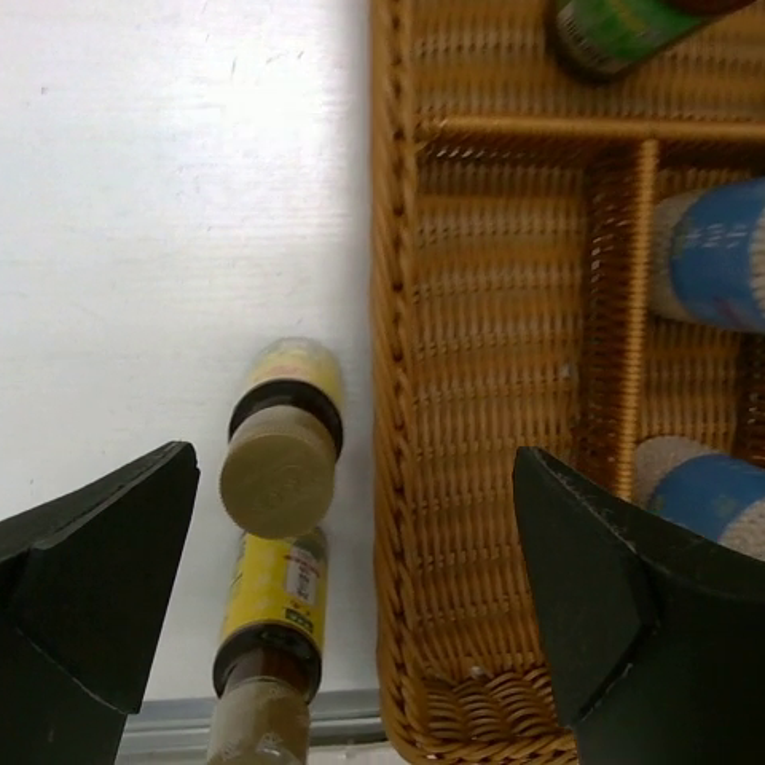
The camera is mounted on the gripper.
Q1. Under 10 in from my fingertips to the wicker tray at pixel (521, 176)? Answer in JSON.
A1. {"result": true}

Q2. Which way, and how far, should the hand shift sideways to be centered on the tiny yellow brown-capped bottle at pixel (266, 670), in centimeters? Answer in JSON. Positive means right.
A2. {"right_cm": -2.7}

